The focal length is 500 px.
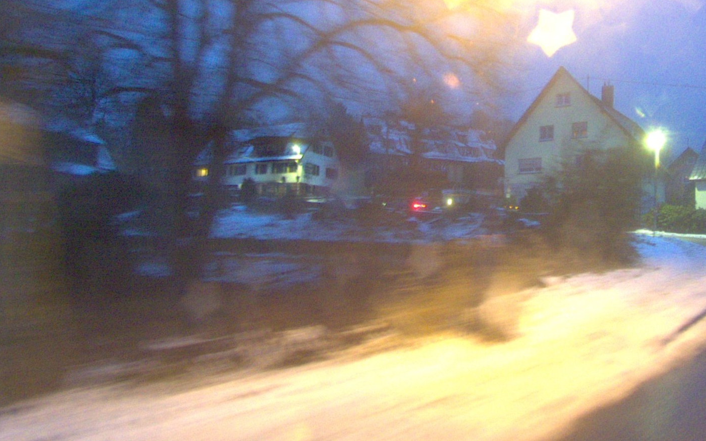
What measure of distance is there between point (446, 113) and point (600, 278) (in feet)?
18.9

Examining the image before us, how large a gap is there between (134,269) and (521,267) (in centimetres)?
1212

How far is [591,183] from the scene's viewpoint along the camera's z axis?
12366mm

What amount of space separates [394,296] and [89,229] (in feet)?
33.5

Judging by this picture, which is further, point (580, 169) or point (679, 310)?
point (580, 169)

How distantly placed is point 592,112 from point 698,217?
1210 cm

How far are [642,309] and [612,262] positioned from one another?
5175 millimetres

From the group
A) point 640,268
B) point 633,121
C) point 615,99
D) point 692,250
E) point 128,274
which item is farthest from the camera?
point 615,99

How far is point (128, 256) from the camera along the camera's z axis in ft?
48.9

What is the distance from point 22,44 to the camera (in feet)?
11.2

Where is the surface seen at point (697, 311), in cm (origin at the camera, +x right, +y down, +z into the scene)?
(498, 126, 709)

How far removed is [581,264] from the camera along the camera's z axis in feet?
35.1

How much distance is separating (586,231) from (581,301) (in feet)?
15.4

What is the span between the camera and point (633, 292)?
334 inches

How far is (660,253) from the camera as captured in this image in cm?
1513

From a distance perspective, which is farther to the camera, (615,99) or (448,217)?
(615,99)

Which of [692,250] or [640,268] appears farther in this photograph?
[692,250]

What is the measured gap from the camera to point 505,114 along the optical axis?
46.5 feet

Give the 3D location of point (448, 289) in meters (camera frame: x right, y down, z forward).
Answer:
(1.45, 1.01, 7.49)

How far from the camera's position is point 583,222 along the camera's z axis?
1300 centimetres

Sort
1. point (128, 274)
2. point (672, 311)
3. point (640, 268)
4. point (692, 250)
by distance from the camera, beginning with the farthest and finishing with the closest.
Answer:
point (692, 250) → point (128, 274) → point (640, 268) → point (672, 311)

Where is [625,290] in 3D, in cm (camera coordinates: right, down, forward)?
(477, 119, 863)

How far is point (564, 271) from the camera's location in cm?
990
